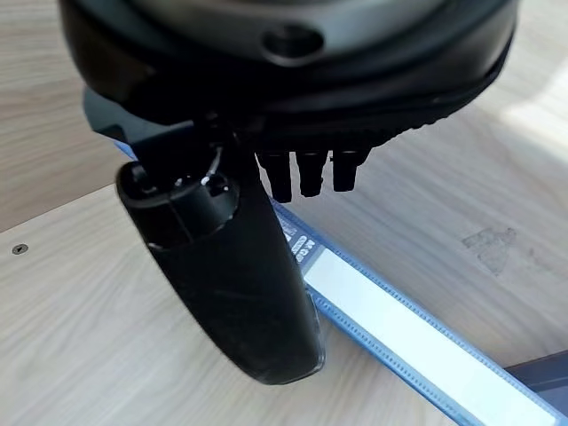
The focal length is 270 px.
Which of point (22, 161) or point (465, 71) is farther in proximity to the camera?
point (22, 161)

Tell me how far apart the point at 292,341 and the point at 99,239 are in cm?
30.2

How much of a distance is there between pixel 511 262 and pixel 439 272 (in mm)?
54

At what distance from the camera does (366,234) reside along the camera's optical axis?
0.276 metres

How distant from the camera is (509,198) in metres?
0.193

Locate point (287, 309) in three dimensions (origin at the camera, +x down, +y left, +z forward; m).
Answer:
(0.023, -0.001, 0.072)

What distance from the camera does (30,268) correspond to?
268mm

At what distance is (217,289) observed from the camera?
65mm

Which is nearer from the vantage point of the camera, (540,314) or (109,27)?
(109,27)

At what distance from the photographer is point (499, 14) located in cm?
4.0

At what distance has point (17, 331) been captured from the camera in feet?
0.756

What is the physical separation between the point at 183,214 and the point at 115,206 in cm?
33.3

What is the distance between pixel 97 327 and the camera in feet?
0.801

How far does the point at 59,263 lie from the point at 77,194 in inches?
3.72

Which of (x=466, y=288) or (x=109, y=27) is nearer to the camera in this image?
(x=109, y=27)

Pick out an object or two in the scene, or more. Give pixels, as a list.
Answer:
- white label (390,311)

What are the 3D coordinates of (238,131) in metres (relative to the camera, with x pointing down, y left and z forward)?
(-0.019, 0.009, 0.056)

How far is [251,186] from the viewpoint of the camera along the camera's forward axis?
0.198 feet
